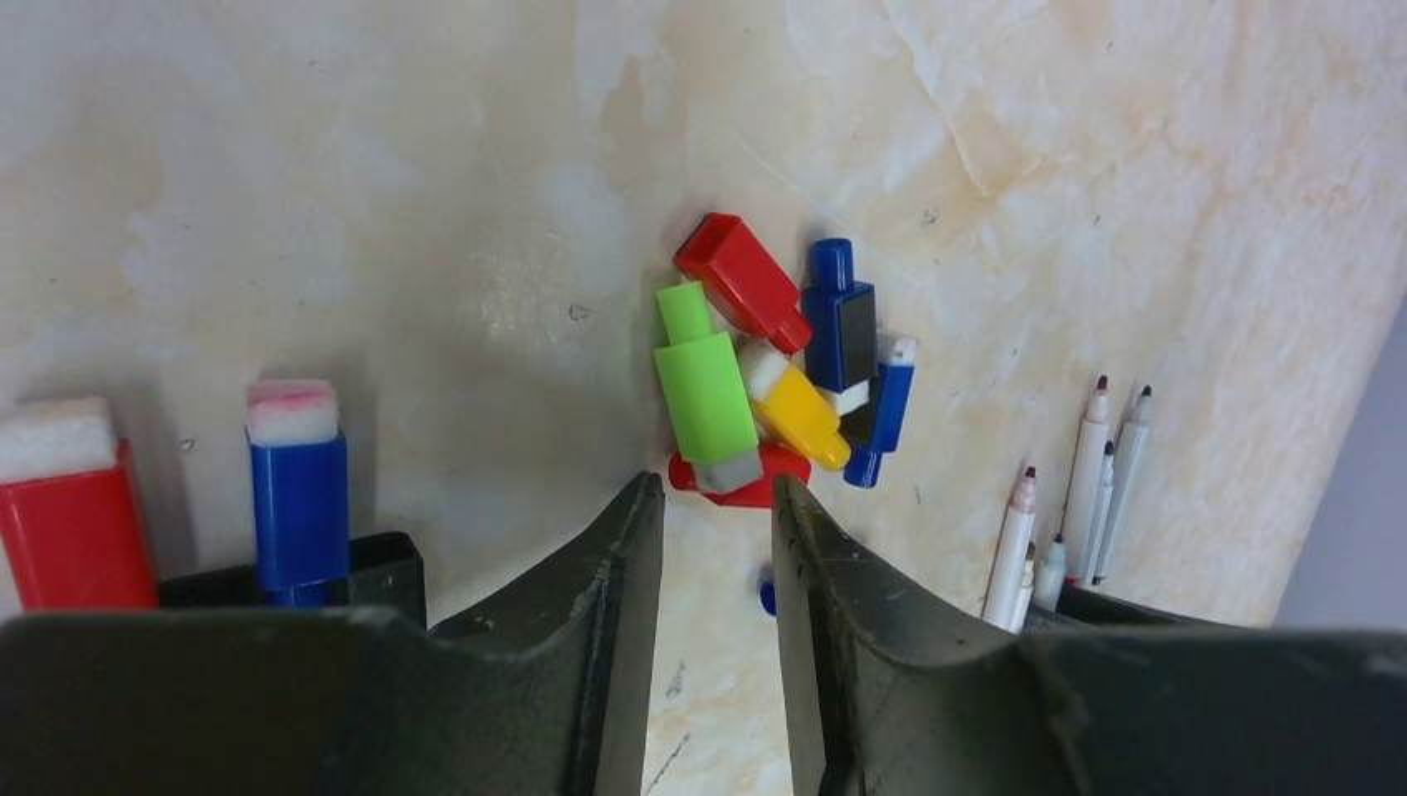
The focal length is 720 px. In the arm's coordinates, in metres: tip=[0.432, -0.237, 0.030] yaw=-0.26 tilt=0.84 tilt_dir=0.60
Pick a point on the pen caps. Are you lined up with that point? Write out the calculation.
Pen caps: at (704, 390)
Where the gripper would land if it went straight down: (716, 491)
Error right in the image ≈ -0.004 m
Error up in the image ≈ 0.023 m
Image right, in the arm's axes = (cos(yaw), sin(yaw)) = (cos(-0.26), sin(-0.26)) = (0.966, -0.257)
Image up, in the arm's axes = (-sin(yaw), cos(yaw)) = (0.257, 0.966)
Move = error right * image right + error up * image up = -0.004 * (0.966, -0.257) + 0.023 * (0.257, 0.966) = (0.002, 0.023) m
New position = tip + move = (0.432, -0.237) + (0.002, 0.023) = (0.434, -0.214) m
Distance to move = sqrt(0.002^2 + 0.023^2) = 0.023 m
Lined up (within 0.02 m)? 0.023 >= 0.02, so no
